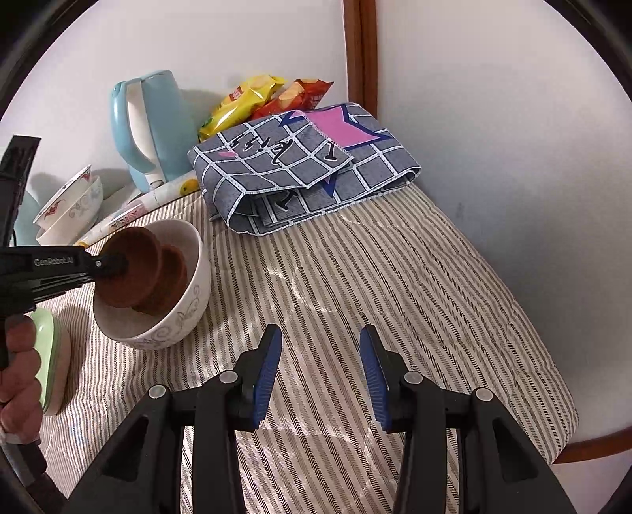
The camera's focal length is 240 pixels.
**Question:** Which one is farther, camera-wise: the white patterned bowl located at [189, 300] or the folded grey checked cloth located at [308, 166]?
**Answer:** The folded grey checked cloth.

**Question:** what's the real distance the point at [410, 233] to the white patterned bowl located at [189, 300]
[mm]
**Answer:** Approximately 219 millimetres.

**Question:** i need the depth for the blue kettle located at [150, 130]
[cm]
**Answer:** Approximately 25.1 centimetres.

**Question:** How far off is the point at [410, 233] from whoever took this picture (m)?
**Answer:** Approximately 0.248 metres.

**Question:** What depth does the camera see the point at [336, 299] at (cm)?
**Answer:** Approximately 20.5 centimetres.

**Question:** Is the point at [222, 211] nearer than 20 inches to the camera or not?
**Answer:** Yes.

